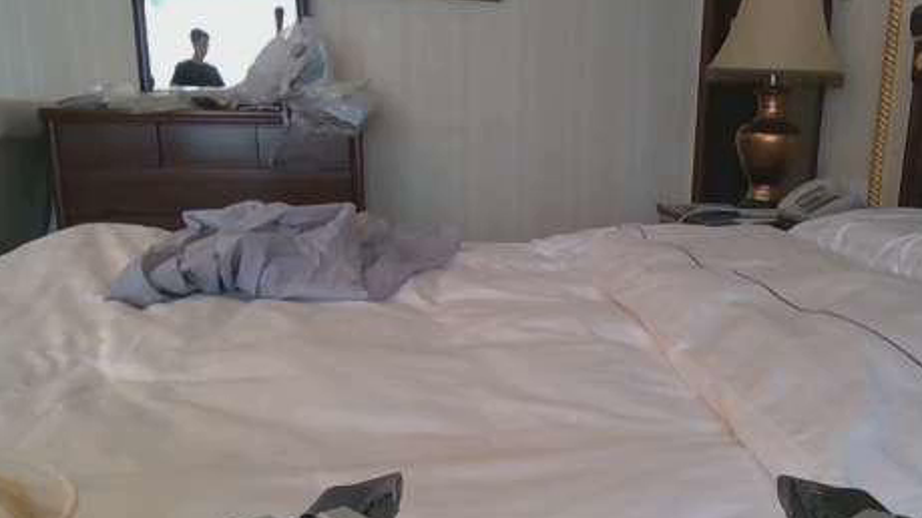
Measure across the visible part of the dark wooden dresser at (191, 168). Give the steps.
Real size ≈ 113.8 cm
Edge pixels: (53, 168), (362, 168)
Apparent size = 362 - 53 = 309 px
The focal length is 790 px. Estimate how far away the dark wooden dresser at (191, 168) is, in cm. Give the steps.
Depth = focal length × real size / apparent size = 790 × 113.8 / 309 = 290.9 cm
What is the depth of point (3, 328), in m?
0.96
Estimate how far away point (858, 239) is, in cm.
171.1
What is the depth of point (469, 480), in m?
0.61
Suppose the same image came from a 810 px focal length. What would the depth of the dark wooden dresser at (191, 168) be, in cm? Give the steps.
Depth = focal length × real size / apparent size = 810 × 113.8 / 309 = 298.3 cm
